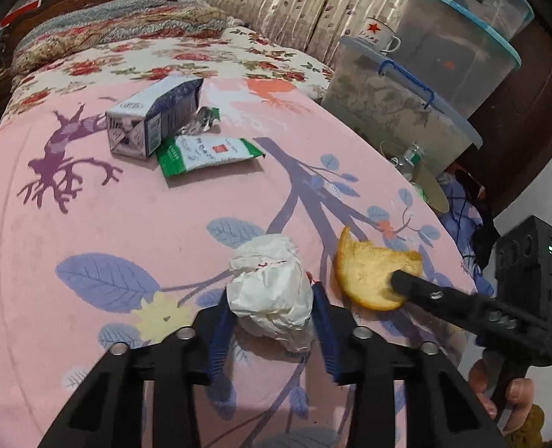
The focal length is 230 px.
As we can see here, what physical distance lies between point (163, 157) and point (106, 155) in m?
0.061

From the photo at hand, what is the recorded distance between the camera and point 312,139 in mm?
308

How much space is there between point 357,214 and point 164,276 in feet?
0.623

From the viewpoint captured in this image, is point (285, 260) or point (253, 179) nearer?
point (285, 260)

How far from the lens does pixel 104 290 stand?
0.102 metres

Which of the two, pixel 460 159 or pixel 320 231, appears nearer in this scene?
pixel 320 231

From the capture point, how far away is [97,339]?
8.4 centimetres

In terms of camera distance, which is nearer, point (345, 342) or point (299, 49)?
point (345, 342)

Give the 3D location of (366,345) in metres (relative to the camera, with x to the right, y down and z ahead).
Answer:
(0.032, 0.042, 0.068)

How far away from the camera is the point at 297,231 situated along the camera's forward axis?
0.185 meters

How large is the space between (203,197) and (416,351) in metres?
0.168

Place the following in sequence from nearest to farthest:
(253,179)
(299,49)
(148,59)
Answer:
1. (253,179)
2. (148,59)
3. (299,49)

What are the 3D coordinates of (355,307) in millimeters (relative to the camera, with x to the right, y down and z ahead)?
(61, 63, 159)

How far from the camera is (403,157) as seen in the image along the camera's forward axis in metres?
0.485

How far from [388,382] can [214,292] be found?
107 mm

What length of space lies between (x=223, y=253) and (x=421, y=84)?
1.810 ft

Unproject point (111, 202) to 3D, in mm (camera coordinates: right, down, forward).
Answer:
(-121, -18, 138)

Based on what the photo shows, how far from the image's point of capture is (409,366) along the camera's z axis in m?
0.060

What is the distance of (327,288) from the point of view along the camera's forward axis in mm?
161

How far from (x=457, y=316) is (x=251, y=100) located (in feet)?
1.288

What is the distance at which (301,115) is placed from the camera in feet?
1.193

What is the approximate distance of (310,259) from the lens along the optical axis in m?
0.172

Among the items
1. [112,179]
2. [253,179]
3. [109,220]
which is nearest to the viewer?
[109,220]
